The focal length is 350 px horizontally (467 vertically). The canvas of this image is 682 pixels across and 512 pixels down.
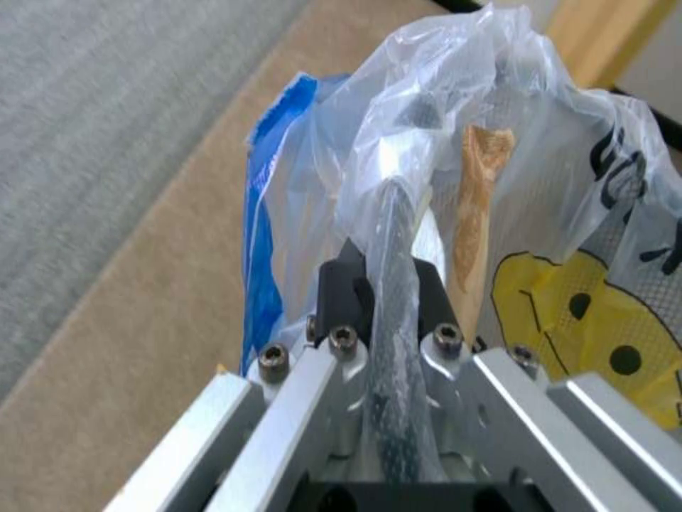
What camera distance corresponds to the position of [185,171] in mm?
586

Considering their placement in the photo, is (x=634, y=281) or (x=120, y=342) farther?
(x=120, y=342)

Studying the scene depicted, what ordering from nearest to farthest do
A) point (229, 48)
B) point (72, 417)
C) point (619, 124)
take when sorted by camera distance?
1. point (619, 124)
2. point (72, 417)
3. point (229, 48)

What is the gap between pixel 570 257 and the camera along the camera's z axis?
7.68 inches

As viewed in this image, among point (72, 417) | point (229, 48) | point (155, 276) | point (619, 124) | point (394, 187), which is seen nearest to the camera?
point (394, 187)

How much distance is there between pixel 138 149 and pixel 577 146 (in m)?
0.632

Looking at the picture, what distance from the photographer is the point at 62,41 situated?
2.097ft

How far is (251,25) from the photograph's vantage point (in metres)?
0.781

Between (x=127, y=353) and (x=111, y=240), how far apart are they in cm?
14.3

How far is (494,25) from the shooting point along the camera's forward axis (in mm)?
154

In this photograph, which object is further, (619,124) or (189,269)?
(189,269)

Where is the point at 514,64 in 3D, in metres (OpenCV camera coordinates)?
(0.076, -0.065, 0.154)

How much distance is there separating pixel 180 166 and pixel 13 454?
362 millimetres

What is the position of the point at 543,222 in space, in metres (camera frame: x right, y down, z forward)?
(0.111, -0.015, 0.191)

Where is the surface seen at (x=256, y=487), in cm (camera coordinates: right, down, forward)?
(-1.5, 3.0, 6.0)

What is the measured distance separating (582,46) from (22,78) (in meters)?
0.919

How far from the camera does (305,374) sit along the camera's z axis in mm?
81

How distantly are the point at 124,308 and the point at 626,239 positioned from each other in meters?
0.542

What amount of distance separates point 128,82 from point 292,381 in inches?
28.82

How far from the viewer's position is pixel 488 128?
0.161m

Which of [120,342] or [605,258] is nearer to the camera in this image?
[605,258]

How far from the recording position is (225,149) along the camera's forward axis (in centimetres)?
62.2

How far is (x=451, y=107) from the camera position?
0.462 feet
